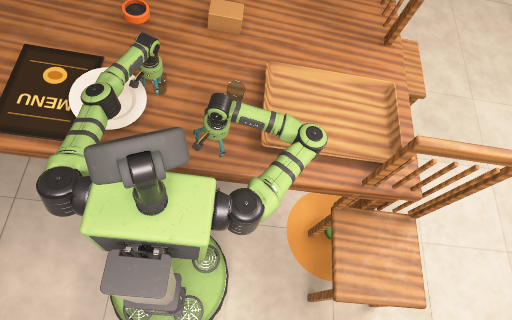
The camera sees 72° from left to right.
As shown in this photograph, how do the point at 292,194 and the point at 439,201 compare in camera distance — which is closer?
the point at 439,201

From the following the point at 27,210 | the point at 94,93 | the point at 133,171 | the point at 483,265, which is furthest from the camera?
the point at 483,265

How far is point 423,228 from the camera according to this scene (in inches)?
89.85

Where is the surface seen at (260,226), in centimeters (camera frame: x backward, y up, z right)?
(-210.3, -39.3, 2.7)

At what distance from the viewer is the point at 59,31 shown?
1481 mm

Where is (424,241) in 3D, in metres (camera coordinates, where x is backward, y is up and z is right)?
(-2.246, -0.515, 1.064)

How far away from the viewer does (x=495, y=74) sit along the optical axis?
2.978 metres

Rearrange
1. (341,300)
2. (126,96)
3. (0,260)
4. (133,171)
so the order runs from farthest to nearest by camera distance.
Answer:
1. (0,260)
2. (341,300)
3. (126,96)
4. (133,171)

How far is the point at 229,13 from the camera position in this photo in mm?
1562

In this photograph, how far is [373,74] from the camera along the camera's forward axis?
1684 millimetres

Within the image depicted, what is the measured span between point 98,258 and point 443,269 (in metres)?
2.019

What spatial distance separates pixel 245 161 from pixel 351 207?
2.174ft

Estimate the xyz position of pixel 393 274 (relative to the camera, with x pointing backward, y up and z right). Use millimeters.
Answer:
(-1636, -527, 632)

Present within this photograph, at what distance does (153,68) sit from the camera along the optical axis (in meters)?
1.244

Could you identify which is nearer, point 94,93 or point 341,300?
point 94,93

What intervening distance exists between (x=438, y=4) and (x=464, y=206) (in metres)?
1.924

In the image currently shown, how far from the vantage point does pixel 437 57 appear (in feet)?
9.650

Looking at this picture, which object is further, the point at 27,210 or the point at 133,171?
the point at 27,210

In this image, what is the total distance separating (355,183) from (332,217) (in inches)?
13.19

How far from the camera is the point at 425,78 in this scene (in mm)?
2821

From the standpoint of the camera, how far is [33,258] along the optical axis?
1.830 meters

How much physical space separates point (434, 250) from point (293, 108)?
1435 millimetres

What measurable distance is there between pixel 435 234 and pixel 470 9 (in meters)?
2.265
